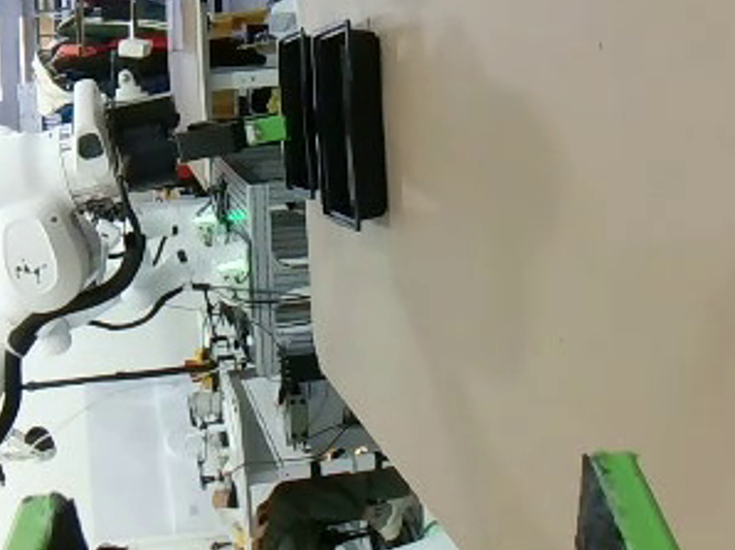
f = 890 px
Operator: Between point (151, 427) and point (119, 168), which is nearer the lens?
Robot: point (119, 168)
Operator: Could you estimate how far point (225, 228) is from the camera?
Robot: 296 cm
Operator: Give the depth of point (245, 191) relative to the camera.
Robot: 259 cm
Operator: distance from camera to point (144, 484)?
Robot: 274 cm
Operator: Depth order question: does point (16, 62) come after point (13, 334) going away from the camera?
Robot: yep
